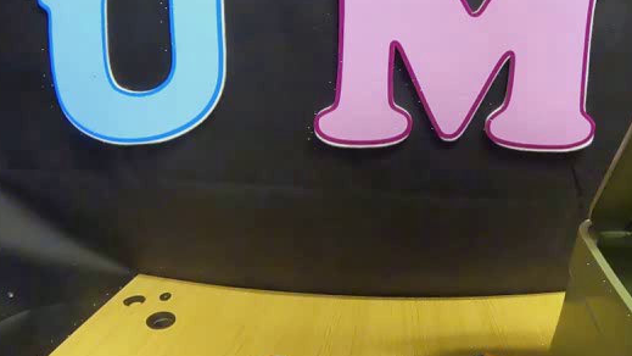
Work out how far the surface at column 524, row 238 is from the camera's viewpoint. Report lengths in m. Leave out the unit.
0.49
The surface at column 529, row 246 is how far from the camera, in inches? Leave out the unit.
20
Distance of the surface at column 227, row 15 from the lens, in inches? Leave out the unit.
16
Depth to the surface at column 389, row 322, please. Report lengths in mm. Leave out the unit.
558
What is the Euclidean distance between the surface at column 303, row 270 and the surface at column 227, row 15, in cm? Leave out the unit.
41
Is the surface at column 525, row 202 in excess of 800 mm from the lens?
No.
